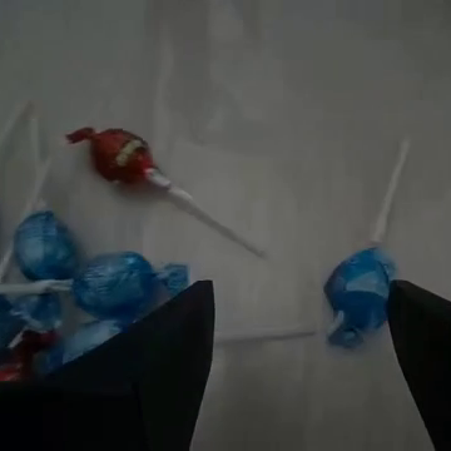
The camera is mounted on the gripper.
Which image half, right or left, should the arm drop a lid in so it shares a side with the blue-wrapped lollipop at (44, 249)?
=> left
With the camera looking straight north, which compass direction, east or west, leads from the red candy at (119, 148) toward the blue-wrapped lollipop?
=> west
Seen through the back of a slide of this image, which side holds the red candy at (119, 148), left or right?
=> right
